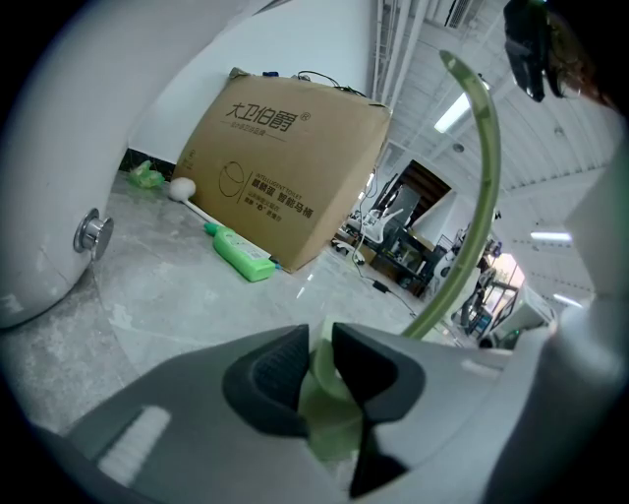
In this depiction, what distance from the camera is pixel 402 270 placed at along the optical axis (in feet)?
9.221

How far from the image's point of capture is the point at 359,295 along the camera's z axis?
64.5cm

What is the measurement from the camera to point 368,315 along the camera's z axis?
19.13 inches

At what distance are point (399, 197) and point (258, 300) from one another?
12.359 feet

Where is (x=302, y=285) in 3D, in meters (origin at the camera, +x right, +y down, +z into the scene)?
(-0.049, 0.100, 0.429)

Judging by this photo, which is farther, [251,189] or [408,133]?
[408,133]

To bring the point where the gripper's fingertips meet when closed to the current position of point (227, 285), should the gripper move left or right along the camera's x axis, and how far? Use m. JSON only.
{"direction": "left", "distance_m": 0.177}

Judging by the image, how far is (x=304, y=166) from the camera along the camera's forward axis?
0.410 m

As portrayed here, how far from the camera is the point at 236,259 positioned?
0.975ft

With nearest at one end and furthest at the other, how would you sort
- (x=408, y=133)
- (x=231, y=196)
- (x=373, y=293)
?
(x=231, y=196)
(x=373, y=293)
(x=408, y=133)

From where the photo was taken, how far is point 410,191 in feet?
10.103

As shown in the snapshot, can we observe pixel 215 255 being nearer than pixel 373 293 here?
Yes

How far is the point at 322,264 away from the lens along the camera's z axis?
0.817m

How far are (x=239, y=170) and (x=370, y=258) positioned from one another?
9.887 ft

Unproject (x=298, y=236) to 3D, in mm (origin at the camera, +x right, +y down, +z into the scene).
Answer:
(-62, -47, 442)

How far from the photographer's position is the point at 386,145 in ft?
9.955

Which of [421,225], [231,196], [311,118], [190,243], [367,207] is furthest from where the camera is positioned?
[367,207]

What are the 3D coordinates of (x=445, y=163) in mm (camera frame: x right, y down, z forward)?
(2943, -2047, 2487)

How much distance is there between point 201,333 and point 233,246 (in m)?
0.210

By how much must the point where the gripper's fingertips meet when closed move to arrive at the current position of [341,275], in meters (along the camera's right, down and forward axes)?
(0.120, 0.076, 0.706)

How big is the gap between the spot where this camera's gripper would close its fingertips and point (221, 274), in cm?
25.3

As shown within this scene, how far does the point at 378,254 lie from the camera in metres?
2.993

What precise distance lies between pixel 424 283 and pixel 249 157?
3.568m

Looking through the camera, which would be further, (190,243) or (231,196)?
(231,196)

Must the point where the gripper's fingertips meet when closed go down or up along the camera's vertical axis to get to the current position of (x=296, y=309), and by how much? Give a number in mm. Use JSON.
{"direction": "down", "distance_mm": 70}

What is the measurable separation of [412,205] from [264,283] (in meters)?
3.786

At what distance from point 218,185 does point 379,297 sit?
96.7 cm
